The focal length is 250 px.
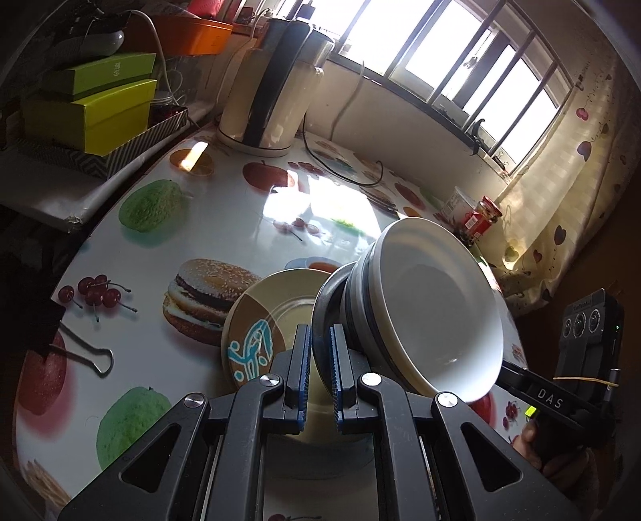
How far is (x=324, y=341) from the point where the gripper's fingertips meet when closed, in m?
0.009

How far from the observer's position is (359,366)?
86mm

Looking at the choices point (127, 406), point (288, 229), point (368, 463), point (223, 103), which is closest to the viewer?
point (127, 406)

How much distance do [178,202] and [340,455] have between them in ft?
0.98

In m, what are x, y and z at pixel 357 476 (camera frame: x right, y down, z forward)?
(0.032, 0.171, 0.148)

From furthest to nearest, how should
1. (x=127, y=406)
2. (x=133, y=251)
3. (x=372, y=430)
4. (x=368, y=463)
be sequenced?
(x=133, y=251) → (x=368, y=463) → (x=127, y=406) → (x=372, y=430)

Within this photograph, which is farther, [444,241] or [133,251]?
[133,251]

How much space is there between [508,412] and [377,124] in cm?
69.4

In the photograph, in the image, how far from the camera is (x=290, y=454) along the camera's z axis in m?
0.14

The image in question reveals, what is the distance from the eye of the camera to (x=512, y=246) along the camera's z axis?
22.92 inches

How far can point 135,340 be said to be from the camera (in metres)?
0.14

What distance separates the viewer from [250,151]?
0.36 meters

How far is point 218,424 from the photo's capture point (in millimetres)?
59

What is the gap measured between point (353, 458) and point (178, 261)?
23.2cm

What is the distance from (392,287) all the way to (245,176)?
0.27m

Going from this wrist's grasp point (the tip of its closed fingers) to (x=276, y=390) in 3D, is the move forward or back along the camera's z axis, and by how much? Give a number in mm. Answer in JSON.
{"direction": "back", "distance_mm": 59}

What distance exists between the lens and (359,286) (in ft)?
0.35

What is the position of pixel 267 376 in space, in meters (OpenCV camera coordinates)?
(-0.018, 0.037, 0.078)

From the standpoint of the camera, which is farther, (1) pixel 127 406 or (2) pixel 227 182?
(2) pixel 227 182

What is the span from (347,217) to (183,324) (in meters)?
0.27

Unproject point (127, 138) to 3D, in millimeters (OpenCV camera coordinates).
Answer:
(-295, -202, 253)

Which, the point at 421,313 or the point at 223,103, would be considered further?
the point at 223,103

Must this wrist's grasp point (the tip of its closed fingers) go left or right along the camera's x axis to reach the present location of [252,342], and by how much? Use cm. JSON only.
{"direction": "left", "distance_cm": 4.6}

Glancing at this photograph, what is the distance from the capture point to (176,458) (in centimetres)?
3.9

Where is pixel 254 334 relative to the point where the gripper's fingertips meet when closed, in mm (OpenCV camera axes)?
(-45, 11, 35)

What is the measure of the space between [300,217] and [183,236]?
0.15 metres

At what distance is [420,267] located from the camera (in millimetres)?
154
